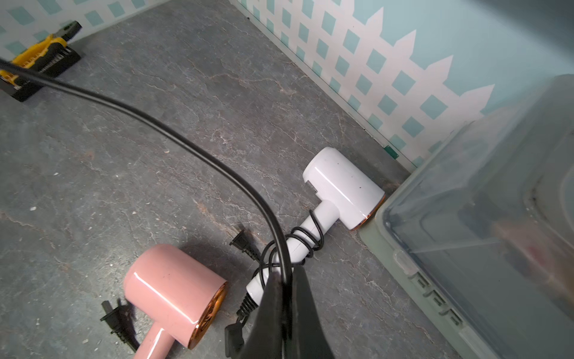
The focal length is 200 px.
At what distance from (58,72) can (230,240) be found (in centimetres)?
51.3

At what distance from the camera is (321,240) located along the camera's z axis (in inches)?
11.11

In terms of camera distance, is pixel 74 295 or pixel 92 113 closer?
pixel 74 295

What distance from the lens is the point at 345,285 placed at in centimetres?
30.6

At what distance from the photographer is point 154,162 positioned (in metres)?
0.369

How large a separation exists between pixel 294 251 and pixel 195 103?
33.8cm

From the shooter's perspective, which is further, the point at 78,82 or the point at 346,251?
the point at 78,82

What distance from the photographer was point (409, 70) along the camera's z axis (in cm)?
32.0

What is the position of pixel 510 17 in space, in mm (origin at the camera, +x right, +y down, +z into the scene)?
(244, -155, 213)

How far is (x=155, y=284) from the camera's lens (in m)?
0.239

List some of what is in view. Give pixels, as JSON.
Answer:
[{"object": "black cord", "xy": [186, 143]}]

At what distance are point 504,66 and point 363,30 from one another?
0.646 feet

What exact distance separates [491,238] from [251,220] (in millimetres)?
281

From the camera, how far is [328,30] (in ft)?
1.304

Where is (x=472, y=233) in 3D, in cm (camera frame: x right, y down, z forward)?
(14.5, 4.2, 15.3)

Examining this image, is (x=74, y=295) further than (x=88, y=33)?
No

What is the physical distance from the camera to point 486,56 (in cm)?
24.3

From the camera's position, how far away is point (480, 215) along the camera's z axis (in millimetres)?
144
